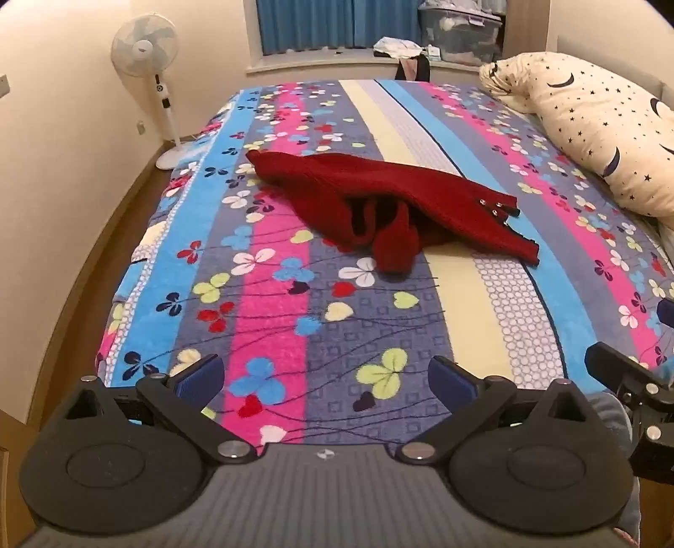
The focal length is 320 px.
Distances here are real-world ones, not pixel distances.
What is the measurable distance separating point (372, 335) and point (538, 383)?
0.275m

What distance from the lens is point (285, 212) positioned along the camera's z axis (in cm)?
65.8

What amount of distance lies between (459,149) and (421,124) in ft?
0.689

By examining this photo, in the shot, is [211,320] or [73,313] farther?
[73,313]

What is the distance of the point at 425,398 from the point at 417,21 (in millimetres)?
2873

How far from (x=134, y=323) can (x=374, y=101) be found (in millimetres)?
1223

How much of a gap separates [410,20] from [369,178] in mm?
2508

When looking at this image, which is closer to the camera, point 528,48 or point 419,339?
point 419,339

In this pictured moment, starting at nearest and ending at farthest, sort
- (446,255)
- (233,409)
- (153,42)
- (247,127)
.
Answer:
(233,409) → (446,255) → (247,127) → (153,42)

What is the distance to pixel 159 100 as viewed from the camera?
1653mm

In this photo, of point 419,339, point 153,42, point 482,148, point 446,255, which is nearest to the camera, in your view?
point 419,339

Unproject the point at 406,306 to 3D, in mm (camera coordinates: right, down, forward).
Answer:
(123, 37, 480)

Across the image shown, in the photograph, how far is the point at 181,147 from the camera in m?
1.962

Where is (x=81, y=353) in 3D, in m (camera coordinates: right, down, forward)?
(-1.016, 0.293, 0.980)

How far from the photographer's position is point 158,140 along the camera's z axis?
192.2 centimetres

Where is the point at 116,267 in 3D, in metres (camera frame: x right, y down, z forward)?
(-1.040, -0.075, 1.294)

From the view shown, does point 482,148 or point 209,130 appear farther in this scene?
point 209,130

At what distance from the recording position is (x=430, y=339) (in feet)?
1.437

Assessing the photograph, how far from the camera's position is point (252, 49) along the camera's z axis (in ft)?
5.674

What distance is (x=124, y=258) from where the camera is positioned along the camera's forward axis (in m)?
1.334

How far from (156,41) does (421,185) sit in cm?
181.9

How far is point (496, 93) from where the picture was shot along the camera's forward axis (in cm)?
128.5

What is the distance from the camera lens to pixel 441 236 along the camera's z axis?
559mm
